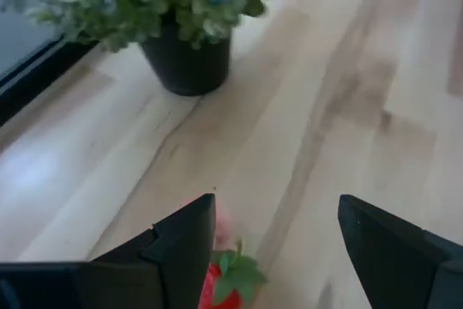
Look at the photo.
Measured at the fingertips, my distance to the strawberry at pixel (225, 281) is 7.9 cm.
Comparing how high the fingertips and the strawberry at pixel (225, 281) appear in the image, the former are higher.
